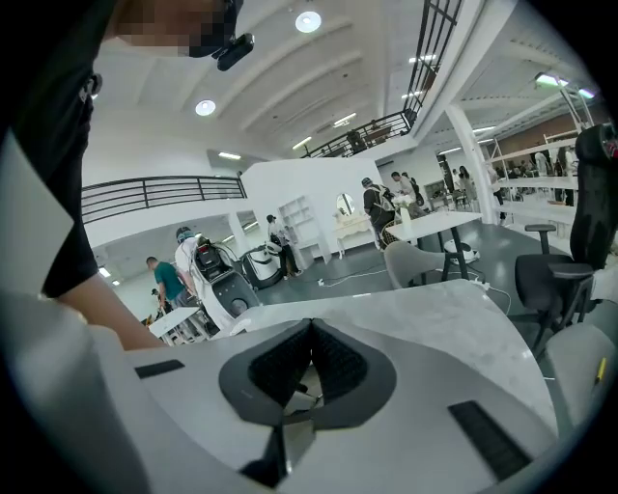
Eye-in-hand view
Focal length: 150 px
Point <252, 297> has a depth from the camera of 49 in.
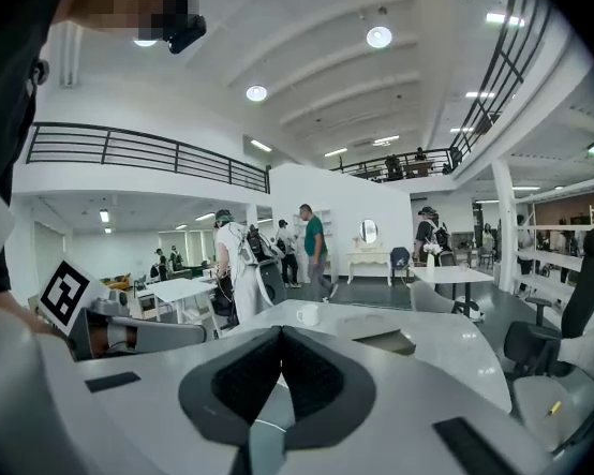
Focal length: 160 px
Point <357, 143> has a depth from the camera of 280 in.
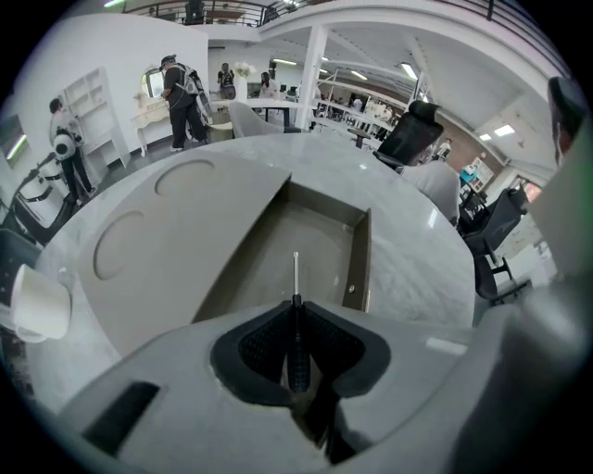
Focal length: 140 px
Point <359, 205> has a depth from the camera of 9 in.
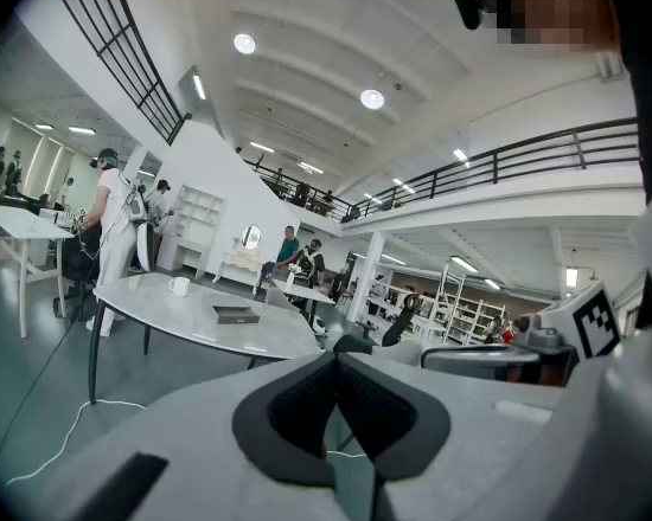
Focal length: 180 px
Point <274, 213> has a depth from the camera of 176 in.
